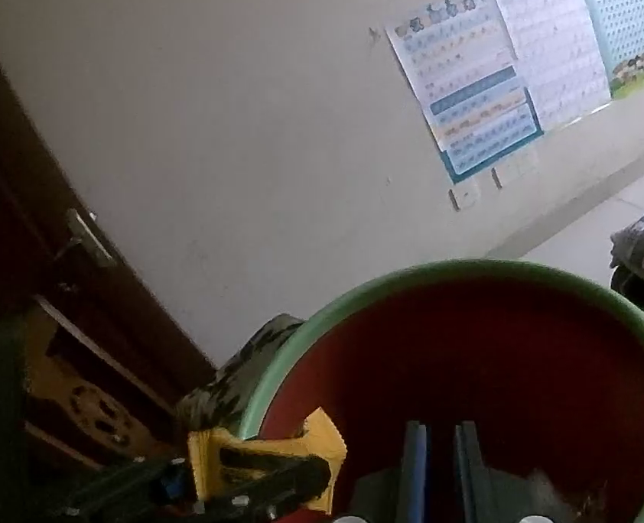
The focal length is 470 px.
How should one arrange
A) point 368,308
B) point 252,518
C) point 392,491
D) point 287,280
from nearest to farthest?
point 392,491
point 252,518
point 368,308
point 287,280

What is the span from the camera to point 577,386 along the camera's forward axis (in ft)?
0.802

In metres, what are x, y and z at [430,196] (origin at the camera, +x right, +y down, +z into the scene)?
(0.351, -0.219, 1.511)

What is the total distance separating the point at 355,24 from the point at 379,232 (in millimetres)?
669

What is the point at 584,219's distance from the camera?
1641 millimetres

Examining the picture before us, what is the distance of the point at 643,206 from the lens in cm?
151.0

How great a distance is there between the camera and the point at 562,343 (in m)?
0.252

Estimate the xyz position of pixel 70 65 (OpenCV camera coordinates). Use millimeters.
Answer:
(-725, -551, 1095)

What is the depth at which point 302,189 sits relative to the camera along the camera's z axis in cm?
140.6

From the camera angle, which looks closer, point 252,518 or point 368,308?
point 252,518

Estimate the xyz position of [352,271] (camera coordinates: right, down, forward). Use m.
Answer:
(0.101, 0.031, 1.542)

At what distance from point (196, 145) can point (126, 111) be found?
0.235 m

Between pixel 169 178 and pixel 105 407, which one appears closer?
pixel 105 407

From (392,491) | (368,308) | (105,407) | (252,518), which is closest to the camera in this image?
(392,491)

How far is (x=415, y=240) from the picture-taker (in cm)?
155.9

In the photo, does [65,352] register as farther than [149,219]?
No

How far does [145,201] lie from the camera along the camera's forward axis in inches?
50.87

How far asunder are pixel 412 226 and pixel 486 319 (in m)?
1.267

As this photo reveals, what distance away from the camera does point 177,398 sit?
1253 mm

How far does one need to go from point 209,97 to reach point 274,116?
200mm

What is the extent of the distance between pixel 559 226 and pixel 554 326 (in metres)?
1.630

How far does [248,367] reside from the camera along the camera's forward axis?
109.1 cm

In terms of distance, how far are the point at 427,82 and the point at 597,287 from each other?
1289 millimetres
